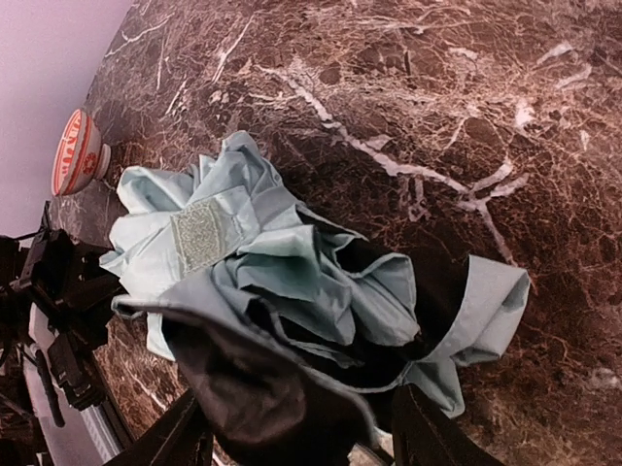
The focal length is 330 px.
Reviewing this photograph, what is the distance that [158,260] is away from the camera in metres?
0.123

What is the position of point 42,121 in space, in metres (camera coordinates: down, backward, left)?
(-0.233, -0.519, 0.540)

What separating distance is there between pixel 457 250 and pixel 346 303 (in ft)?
0.204

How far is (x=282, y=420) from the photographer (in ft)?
0.245

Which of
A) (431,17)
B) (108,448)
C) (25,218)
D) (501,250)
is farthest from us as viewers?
(25,218)

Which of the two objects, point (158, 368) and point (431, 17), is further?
point (158, 368)

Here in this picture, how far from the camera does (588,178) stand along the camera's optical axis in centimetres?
10.3

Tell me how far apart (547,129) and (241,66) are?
21.9cm

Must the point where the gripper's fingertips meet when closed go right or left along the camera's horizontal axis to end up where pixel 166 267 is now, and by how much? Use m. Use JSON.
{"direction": "left", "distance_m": 0.053}

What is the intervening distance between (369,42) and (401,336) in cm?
16.5

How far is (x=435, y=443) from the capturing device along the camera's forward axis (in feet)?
0.202

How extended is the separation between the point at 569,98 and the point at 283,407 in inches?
6.59

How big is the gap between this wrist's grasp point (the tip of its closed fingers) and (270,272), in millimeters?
42

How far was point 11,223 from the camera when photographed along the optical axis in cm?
57.2

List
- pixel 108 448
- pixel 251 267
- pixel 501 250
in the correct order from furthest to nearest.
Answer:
pixel 108 448 → pixel 501 250 → pixel 251 267

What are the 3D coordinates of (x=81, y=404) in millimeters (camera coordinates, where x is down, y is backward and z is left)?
(113, -166, 146)

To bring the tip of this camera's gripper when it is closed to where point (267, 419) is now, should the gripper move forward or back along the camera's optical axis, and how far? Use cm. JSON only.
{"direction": "back", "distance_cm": 1.9}

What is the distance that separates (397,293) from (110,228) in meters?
0.341

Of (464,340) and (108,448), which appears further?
(108,448)

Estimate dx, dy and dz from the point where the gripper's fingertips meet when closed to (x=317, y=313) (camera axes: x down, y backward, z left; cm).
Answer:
(-2.7, -0.9, -0.4)

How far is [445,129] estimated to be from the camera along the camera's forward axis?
0.472ft

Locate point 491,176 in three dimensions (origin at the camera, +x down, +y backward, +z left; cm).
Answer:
(-2.5, -12.9, -8.3)

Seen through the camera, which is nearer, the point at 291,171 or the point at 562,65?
the point at 562,65

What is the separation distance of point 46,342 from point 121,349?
0.111 m

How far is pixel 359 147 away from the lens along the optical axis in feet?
0.559

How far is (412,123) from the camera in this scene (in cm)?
15.4

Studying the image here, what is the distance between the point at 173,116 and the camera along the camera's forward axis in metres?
0.288
